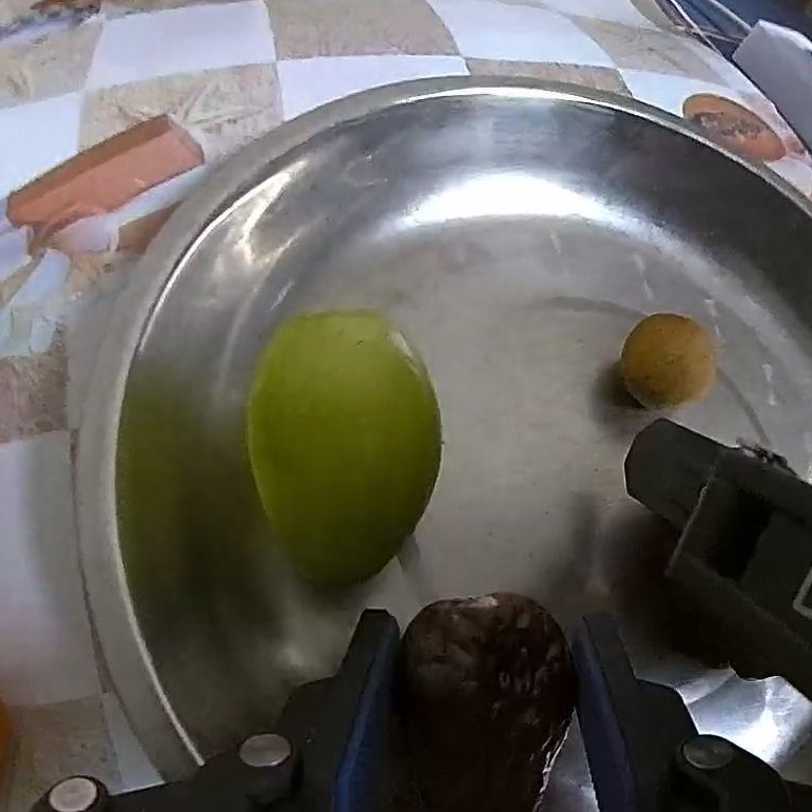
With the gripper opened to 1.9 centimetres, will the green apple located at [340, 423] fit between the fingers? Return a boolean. false
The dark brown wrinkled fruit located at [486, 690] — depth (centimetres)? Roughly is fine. 10
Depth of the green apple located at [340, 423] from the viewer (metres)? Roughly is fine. 0.11
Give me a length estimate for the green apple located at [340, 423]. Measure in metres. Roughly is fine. 0.05
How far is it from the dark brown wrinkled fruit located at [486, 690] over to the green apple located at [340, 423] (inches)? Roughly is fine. 2
